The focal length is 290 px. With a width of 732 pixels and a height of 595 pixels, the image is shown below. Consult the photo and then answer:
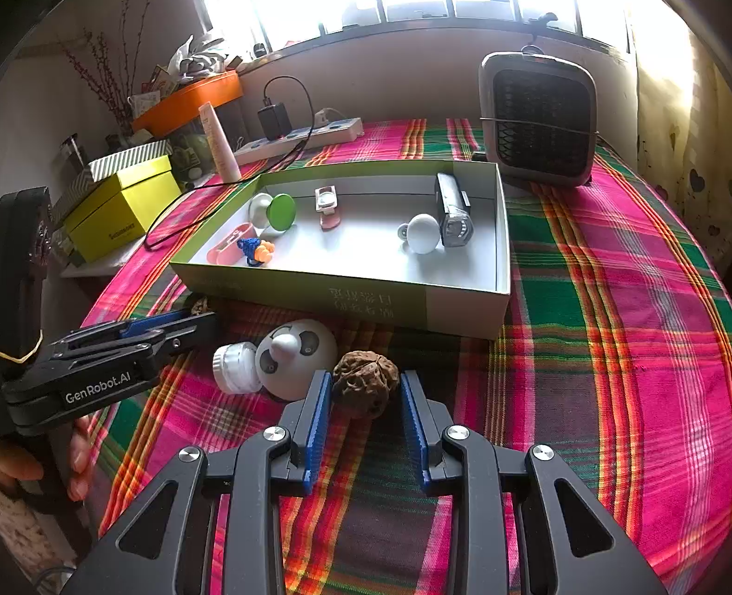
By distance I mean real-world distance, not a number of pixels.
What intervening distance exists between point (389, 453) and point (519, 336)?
0.088 m

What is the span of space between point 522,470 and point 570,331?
10.0 centimetres

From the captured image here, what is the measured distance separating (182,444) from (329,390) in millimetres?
106

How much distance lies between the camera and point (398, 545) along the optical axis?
0.267 feet

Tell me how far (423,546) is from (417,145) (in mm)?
411

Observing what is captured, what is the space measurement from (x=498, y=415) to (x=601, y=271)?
0.132m

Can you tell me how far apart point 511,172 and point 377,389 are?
0.249m

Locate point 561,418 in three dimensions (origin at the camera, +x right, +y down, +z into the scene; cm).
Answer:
(9.1, 5.5, 10.1)

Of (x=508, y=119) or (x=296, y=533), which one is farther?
(x=508, y=119)

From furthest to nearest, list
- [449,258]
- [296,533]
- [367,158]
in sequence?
[367,158] → [449,258] → [296,533]

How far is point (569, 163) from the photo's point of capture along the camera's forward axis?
7.75 inches

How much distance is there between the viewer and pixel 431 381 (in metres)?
0.130

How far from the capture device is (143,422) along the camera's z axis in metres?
0.138

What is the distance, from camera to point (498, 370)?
0.125 metres

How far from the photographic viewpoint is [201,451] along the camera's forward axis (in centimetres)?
6.4

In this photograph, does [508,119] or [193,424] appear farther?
[508,119]

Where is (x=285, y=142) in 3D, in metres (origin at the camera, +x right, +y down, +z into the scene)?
(-0.137, -0.270, 0.429)

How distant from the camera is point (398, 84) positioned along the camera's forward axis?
47.1 cm

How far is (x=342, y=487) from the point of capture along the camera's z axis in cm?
10.3

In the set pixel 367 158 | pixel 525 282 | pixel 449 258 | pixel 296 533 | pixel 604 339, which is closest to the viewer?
pixel 296 533

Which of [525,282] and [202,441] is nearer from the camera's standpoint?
[202,441]

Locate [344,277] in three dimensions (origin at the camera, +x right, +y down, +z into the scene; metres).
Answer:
(-0.010, -0.010, 0.137)

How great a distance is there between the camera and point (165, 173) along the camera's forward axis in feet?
1.382
